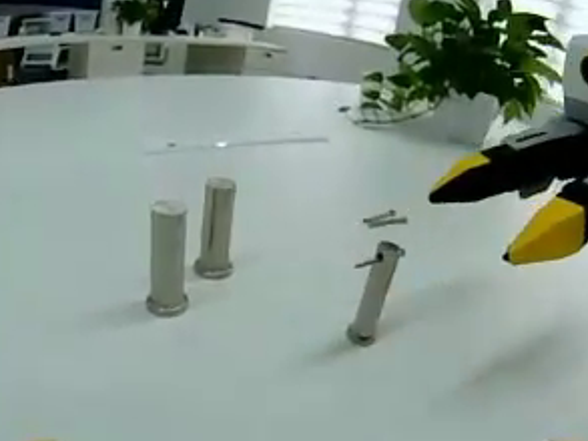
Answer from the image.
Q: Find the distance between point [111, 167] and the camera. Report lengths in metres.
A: The depth is 0.427 metres.
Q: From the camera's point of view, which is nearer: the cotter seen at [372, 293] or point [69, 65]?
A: The cotter seen at [372, 293] is in front.
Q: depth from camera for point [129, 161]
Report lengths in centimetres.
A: About 45.0 centimetres.
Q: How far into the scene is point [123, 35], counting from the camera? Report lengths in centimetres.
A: 293.7 centimetres.
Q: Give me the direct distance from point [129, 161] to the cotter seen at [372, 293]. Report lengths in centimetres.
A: Looks like 33.3 centimetres.
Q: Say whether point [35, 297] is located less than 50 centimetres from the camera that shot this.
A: yes
